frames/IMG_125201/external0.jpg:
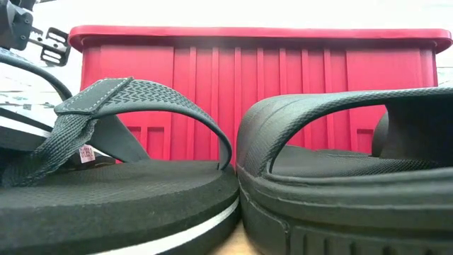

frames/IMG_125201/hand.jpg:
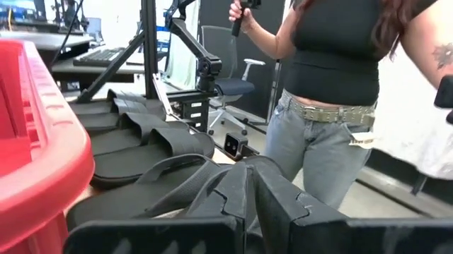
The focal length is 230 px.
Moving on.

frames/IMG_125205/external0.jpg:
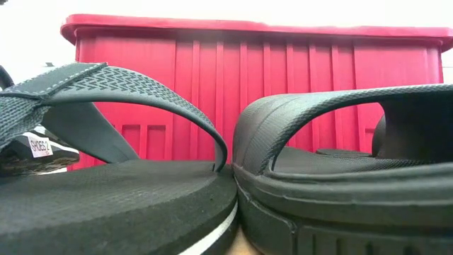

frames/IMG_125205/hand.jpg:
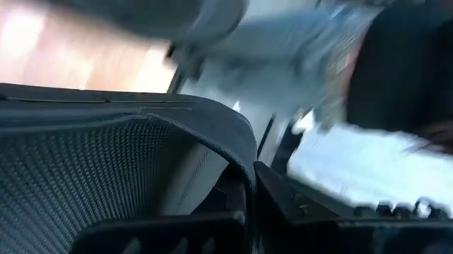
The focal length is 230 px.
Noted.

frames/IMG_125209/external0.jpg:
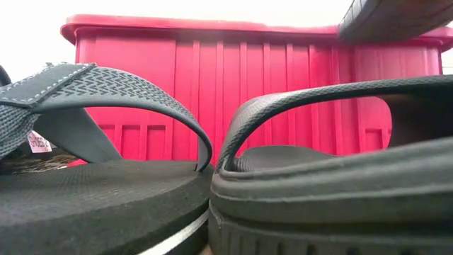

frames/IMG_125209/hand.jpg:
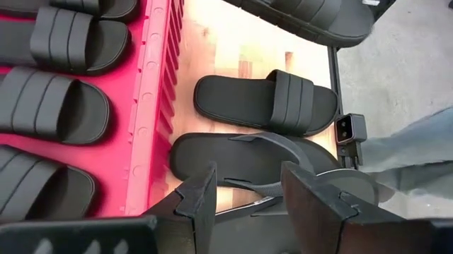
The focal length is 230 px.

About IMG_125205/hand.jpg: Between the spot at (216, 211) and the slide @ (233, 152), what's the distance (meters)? 0.03
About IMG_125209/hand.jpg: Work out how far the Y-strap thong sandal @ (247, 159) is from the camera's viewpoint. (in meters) 0.38
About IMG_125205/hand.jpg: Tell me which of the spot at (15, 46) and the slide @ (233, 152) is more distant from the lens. spot at (15, 46)
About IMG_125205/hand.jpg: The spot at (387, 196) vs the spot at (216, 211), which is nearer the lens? spot at (216, 211)
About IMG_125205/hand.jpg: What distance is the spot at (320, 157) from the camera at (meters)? 2.09
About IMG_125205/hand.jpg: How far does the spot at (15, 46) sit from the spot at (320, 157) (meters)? 2.18
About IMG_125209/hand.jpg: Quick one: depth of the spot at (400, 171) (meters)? 0.39
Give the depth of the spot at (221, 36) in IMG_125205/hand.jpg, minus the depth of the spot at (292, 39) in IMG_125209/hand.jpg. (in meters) -0.19
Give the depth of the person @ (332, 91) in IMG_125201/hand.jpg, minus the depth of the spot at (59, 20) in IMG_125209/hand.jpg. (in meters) 0.34
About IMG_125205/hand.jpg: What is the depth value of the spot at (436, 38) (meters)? 0.48
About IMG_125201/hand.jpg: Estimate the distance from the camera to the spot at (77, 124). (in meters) 0.13
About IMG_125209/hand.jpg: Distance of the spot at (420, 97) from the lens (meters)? 1.53
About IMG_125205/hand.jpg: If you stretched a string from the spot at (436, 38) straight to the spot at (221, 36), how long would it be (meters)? 0.49
